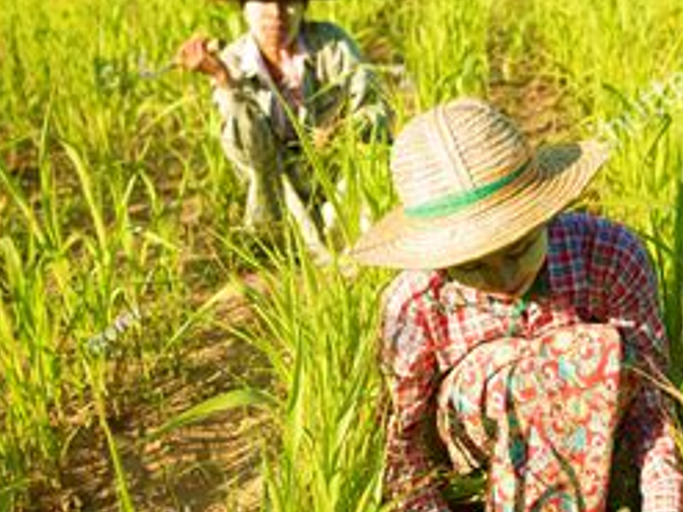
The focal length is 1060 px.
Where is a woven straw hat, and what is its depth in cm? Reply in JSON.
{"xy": [471, 186], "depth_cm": 144.4}
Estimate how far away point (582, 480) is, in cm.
154.7
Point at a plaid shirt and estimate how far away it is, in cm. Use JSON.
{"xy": [479, 316], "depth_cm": 160.8}
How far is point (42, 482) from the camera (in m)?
1.940
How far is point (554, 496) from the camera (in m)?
1.560
